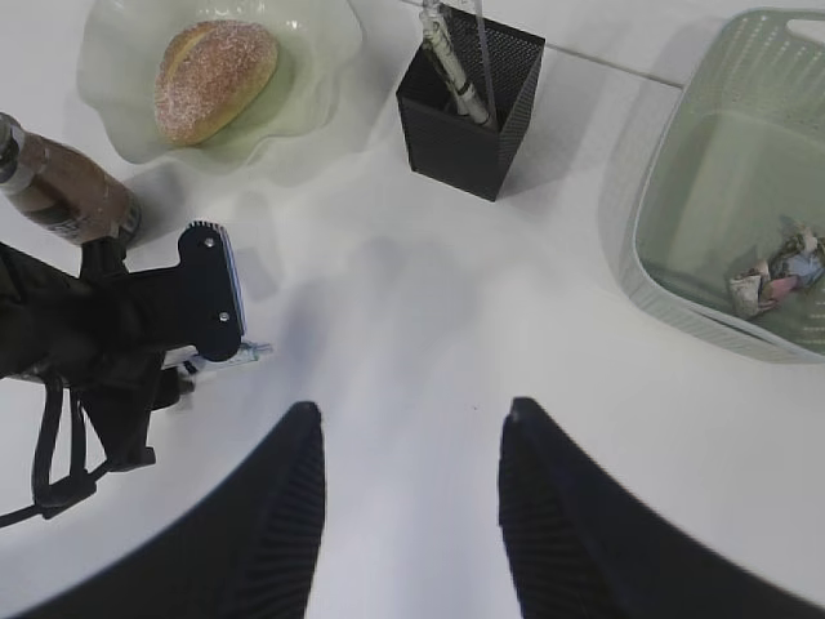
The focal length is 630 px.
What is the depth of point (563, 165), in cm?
48.9
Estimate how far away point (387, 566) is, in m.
0.423
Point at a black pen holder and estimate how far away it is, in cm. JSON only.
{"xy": [449, 150], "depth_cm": 43.4}
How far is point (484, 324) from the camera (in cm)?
46.0
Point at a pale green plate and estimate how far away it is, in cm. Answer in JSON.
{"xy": [321, 79], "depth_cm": 52.0}
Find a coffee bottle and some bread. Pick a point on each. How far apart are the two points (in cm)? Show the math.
Coffee bottle: pixel (66, 192), depth ≈ 42.2 cm
Bread: pixel (215, 79), depth ≈ 46.8 cm
Difference in the image plane ≈ 12.3 cm
Depth difference = 46.8 - 42.2 = 4.6 cm
Total distance = √(difference in the image plane² + depth difference²) = √(12.3² + 4.6²) = 13.1 cm
